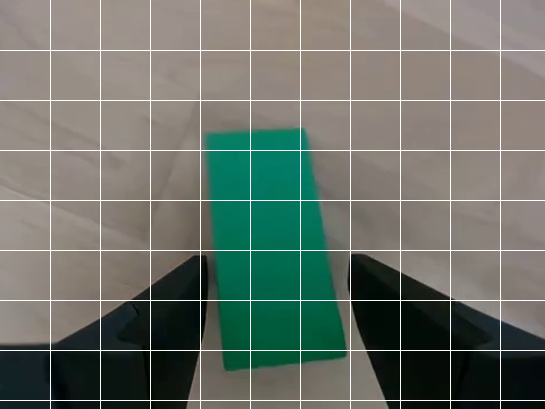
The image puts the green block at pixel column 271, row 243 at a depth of 9.2 centimetres.
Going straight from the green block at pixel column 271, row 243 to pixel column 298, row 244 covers 0.7 centimetres.
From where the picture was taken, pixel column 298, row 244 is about 9.3 centimetres away.
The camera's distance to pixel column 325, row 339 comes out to 8.8 centimetres.
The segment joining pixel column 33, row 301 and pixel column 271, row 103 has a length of 8.8 centimetres.
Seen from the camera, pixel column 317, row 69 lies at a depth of 10.8 centimetres.
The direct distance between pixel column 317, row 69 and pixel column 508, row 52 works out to 5.9 centimetres.
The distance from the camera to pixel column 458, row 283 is 11.6 centimetres.
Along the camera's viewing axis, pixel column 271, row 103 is 10.7 centimetres out.
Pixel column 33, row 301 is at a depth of 9.8 centimetres.
